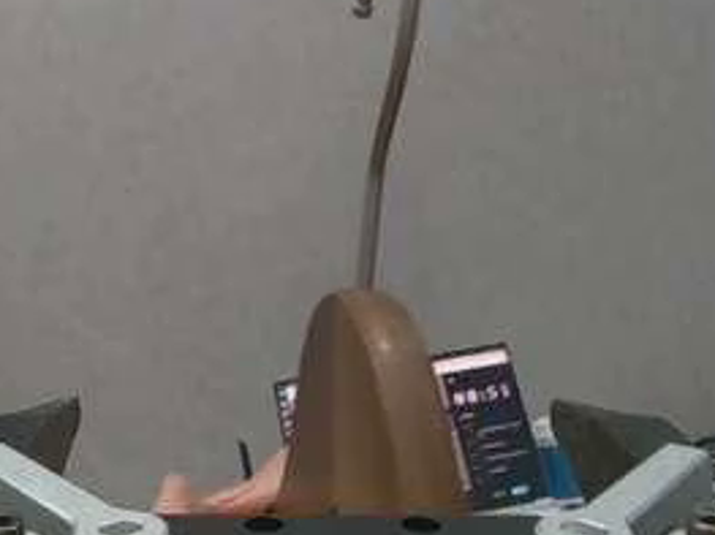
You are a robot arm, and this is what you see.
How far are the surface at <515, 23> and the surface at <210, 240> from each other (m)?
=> About 0.616 metres.
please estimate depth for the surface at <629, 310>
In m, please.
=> About 1.774 metres.
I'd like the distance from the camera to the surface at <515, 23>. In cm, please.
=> About 175.3 centimetres.
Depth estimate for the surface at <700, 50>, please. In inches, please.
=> About 71.2 inches.
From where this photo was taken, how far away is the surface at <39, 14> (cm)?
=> About 161.8 centimetres.
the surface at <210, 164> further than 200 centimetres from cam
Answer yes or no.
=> No.
